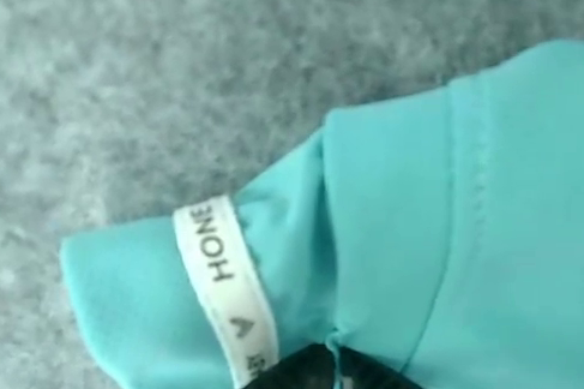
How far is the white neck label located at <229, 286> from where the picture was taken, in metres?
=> 0.098 metres
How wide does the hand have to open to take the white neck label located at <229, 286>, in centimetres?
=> 1.1 centimetres
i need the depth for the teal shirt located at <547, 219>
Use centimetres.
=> 9.9 centimetres
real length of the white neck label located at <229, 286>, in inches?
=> 1.4 inches
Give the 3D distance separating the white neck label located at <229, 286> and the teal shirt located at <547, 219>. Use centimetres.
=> 5.9 centimetres
